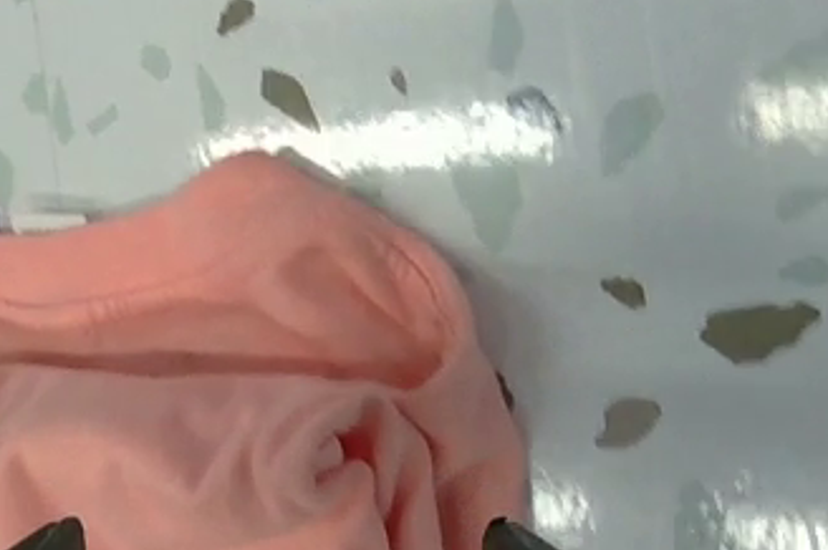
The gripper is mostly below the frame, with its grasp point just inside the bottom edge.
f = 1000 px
How far is it, along the gripper's heading, from the fingertips to the salmon-pink cloth t-shirt seen at (233, 377)? A rough figure will do. Tell me briefly. 2 in.
Is my end effector aligned on the salmon-pink cloth t-shirt seen at (233, 377) inside 0.5 in? Write 1 for yes and 0 for no. 0
